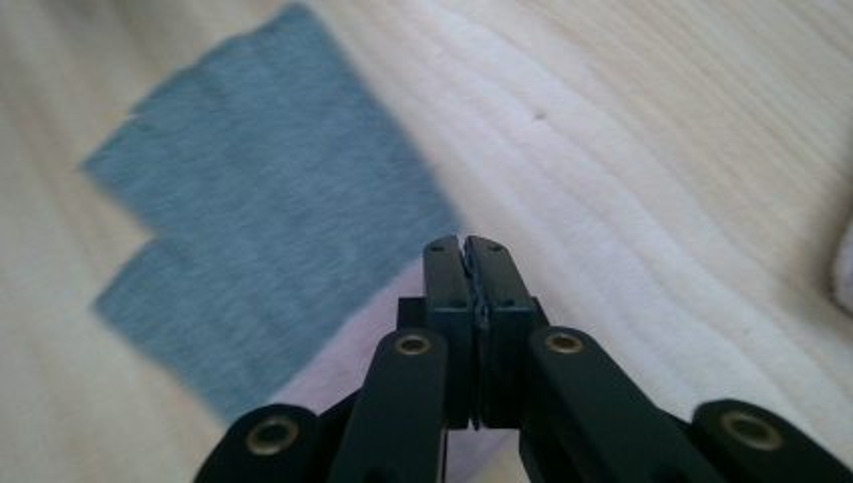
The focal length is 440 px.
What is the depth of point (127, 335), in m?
0.134
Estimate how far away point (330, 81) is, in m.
0.151
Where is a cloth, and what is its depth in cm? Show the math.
Position in the image: (258, 162)
Endpoints: (128, 336), (398, 130)
Size in pixels = √((398 - 128)² + (336 - 130)²) = 340 px
Physical size ≈ 10.7 cm
Depth = focal length · physical size / size in pixels = 440 · 10.7 / 340 = 13.8 cm
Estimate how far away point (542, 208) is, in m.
0.139
